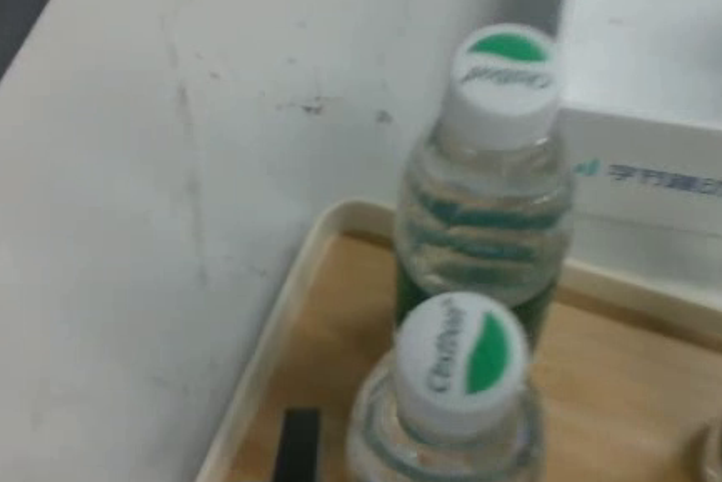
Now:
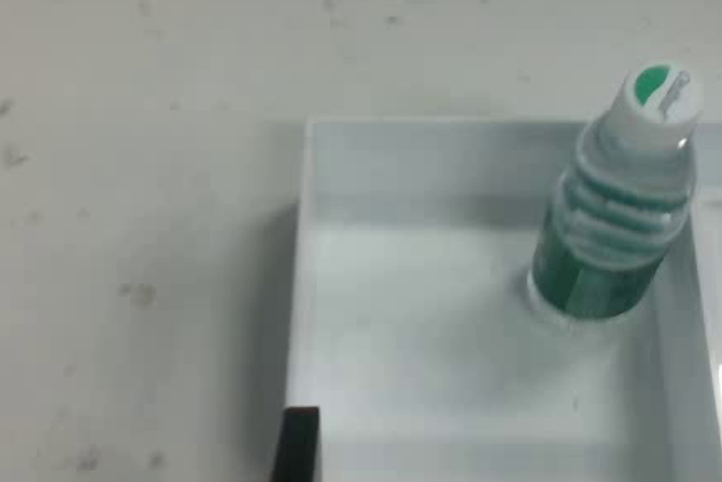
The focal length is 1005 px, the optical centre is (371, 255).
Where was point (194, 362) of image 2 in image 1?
[431, 36]
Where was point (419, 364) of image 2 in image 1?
[674, 70]
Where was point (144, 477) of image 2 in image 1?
[370, 131]
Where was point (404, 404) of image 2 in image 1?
[653, 104]
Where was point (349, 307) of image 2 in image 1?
[602, 8]
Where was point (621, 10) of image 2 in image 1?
out of view
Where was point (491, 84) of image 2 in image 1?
out of view
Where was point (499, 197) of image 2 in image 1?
out of view
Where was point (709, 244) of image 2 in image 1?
out of view
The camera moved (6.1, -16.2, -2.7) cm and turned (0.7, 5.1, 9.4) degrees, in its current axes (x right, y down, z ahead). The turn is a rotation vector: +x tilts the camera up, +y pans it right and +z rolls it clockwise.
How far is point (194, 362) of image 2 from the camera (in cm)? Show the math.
Match in image 1: (431, 36)
Lens distortion: small
Without the rotation = (431, 36) rotated by (-0.7, -5.1, -9.4) degrees = (306, 49)
Shift in y = 49 - 362 = -313 px
Pixels from centre = 49 - 255 = -206 px
Depth = (focal length * move down - pixels from centre * move ahead) / shift = (1005 * (-16.2) - (-206) * (-2.7)) / (-313) = (-16281 - 556.2) / (-313) = -16837.2 / (-313) = 53.8 cm
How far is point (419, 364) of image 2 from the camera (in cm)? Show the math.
Match in image 1: (674, 70)
Lens distortion: small
Without the rotation = (674, 70) rotated by (-0.7, -5.1, -9.4) degrees = (546, 48)
Shift in y = 48 - 364 = -316 px
Pixels from centre = 48 - 255 = -207 px
Depth = (focal length * move down - pixels from centre * move ahead) / shift = (1005 * (-16.2) - (-207) * (-2.7)) / (-316) = (-16281 - 558.9) / (-316) = -16839.9 / (-316) = 53.3 cm
